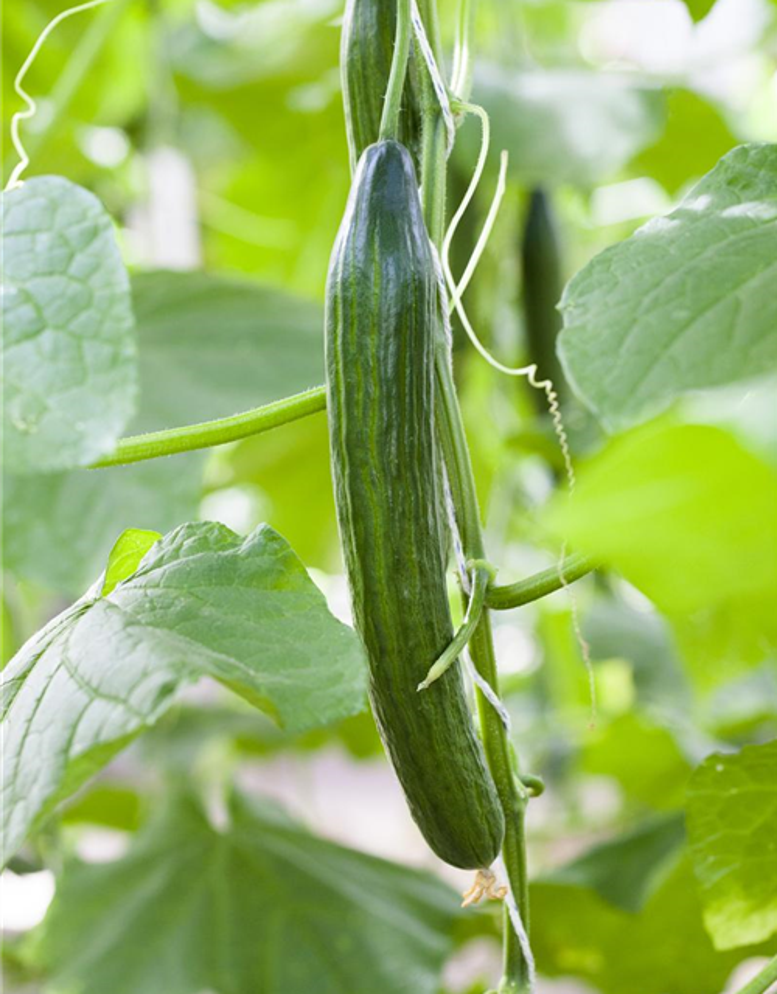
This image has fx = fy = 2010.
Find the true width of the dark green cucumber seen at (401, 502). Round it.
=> Approximately 4 cm
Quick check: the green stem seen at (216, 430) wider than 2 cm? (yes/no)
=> No
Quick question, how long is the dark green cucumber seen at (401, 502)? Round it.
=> Approximately 29 cm
